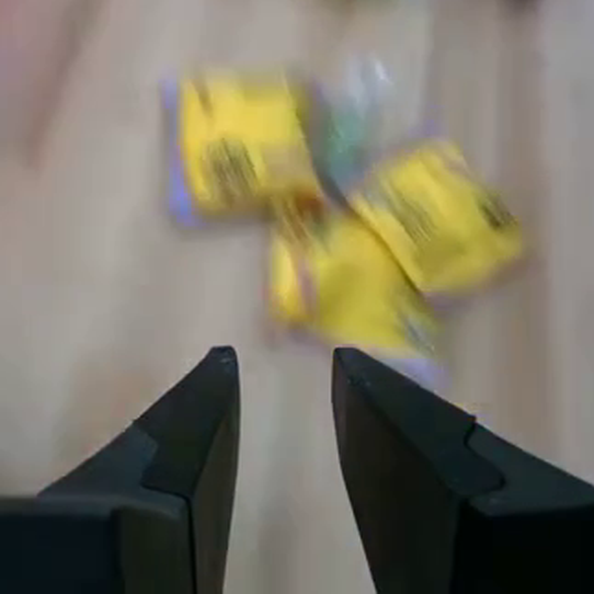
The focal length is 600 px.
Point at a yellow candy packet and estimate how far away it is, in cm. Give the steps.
Pixel: (344, 297)
Endpoints: (270, 250), (435, 319)
Size in pixels = sqrt((435 - 270)^2 + (319 - 250)^2) = 179 px
Physical size: about 7.8 cm
Depth = focal length * physical size / size in pixels = 600 * 7.8 / 179 = 26.1 cm
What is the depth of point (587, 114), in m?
0.334
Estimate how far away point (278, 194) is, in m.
0.265
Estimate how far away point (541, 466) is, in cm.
6.4
